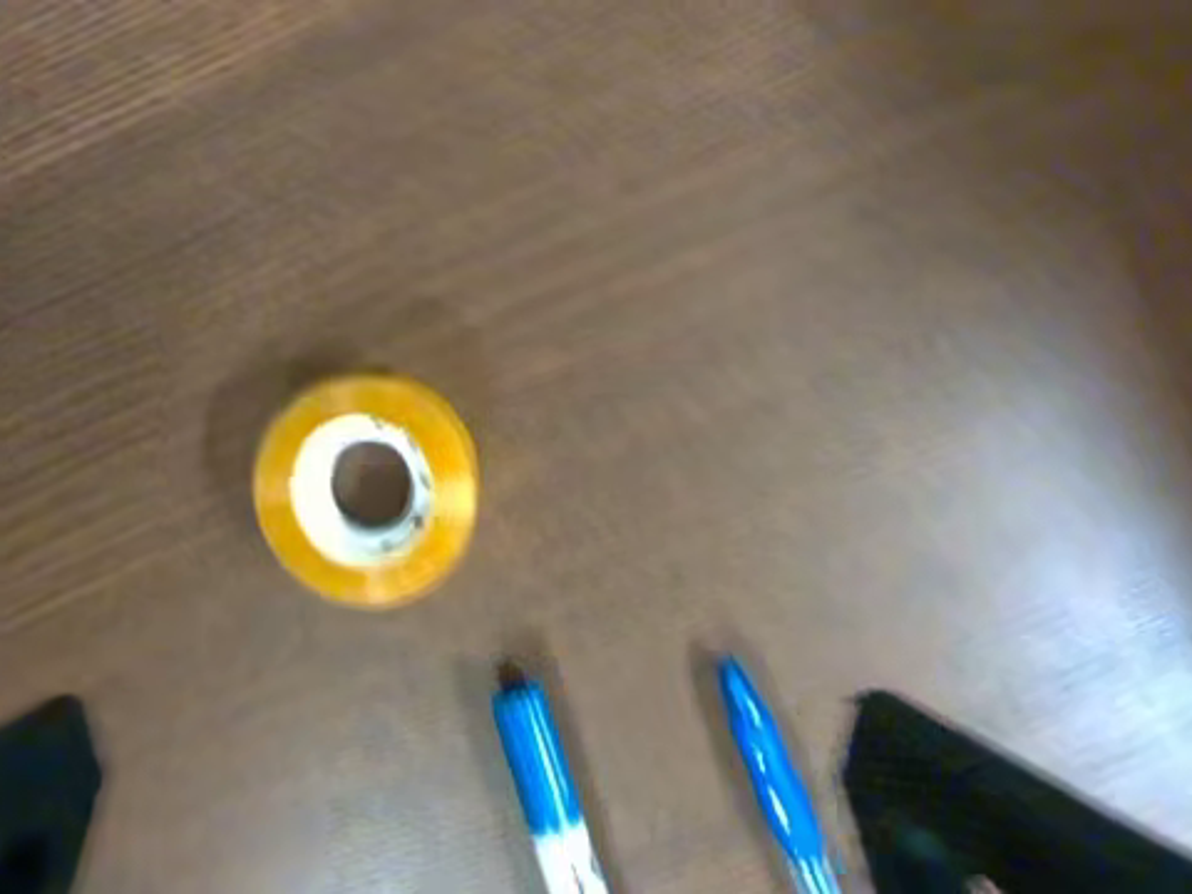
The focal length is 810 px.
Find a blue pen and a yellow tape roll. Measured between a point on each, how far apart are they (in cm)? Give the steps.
Blue pen: pixel (781, 790), depth ≈ 21.1 cm
Yellow tape roll: pixel (371, 567), depth ≈ 19.7 cm
Offset in the image plane ≈ 12.2 cm
Depth offset = 21.1 - 19.7 = 1.4 cm
Total distance = √(offset in the image plane² + depth offset²) = √(12.2² + 1.4²) = 12.3 cm
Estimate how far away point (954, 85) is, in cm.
19.3
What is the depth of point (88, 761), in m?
0.093
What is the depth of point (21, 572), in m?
0.227
